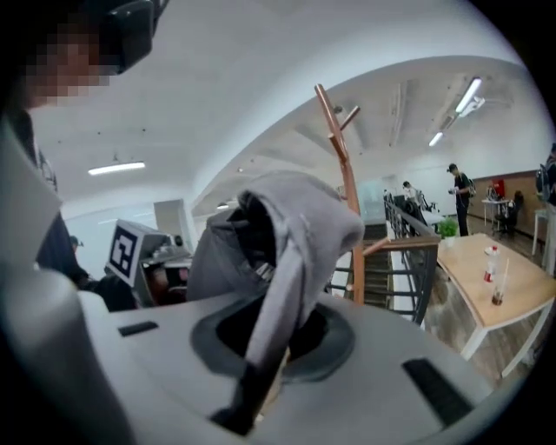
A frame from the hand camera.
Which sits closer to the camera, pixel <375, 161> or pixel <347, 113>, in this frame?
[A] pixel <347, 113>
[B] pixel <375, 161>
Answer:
A
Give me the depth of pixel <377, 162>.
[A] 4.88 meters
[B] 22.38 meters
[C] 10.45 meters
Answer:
A
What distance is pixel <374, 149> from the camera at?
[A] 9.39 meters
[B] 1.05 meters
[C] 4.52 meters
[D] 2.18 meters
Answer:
C
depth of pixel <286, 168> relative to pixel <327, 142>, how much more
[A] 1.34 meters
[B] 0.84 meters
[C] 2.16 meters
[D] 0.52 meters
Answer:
A
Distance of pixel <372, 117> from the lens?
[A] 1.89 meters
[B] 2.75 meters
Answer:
B
